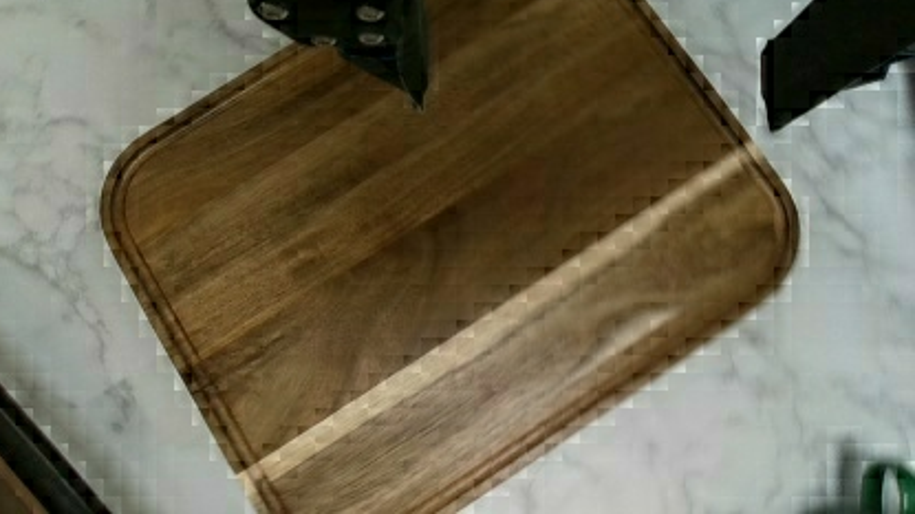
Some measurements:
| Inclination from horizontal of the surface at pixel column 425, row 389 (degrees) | 1 |
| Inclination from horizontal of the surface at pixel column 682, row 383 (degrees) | 0 |
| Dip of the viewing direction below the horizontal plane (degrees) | 83 |
